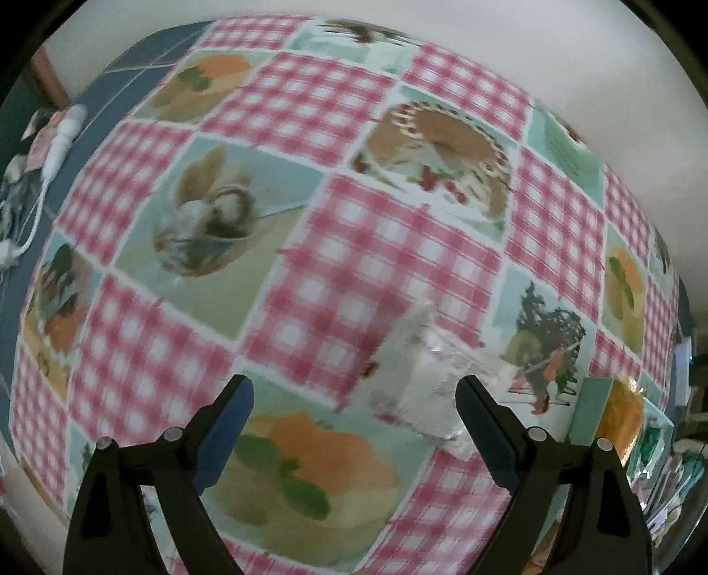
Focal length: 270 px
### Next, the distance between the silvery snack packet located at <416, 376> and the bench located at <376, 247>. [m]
0.075 metres

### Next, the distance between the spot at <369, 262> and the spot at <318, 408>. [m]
0.085 metres

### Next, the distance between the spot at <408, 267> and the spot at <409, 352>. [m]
0.052 metres

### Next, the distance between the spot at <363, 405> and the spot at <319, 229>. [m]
0.100 metres

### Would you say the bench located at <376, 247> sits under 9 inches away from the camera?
yes

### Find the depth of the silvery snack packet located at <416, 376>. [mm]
124 millimetres

